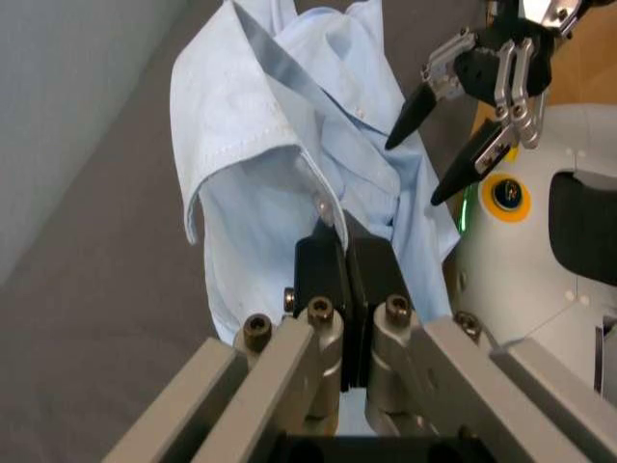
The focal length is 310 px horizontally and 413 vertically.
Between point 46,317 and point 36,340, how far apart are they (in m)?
0.021

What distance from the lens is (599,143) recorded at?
0.617 meters

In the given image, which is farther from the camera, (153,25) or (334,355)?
(153,25)

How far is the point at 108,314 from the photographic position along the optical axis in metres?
0.373

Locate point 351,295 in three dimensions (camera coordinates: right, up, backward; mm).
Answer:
(16, -16, -109)

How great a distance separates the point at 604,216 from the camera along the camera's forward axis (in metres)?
0.568

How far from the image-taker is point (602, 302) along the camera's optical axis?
1.651 ft

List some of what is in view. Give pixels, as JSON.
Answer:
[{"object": "shirt", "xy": [289, 116]}]

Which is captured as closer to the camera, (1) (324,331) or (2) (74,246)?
(1) (324,331)

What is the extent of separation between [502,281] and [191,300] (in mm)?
519

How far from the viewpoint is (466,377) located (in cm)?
6.6

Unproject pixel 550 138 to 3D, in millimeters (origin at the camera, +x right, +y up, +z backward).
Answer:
(510, 147, -641)

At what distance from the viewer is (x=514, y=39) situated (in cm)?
25.2

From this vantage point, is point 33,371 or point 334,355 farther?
point 33,371

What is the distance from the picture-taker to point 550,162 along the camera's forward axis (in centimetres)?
61.7

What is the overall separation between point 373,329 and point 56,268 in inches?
18.99

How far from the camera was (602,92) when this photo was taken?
3.185ft

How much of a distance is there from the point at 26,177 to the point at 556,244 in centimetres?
87.6
